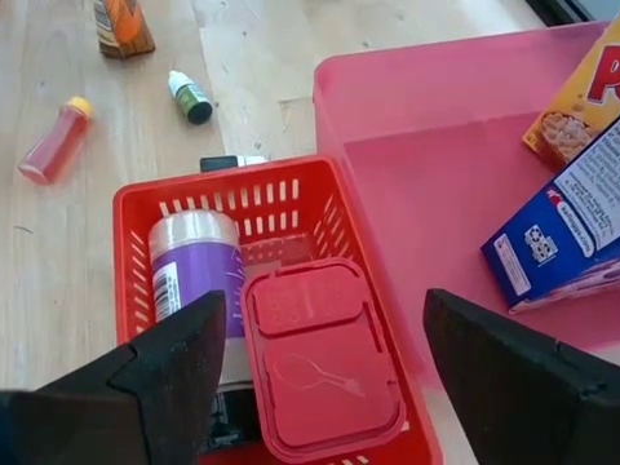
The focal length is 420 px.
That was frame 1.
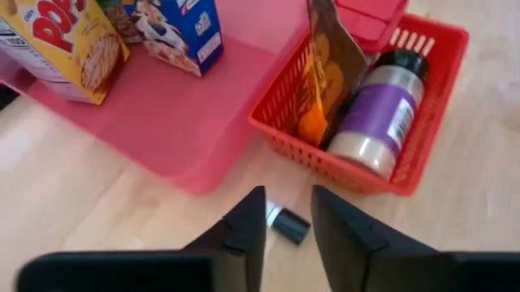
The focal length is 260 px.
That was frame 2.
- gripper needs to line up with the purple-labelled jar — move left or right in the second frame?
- right
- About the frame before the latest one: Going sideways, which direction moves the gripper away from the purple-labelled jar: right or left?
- right
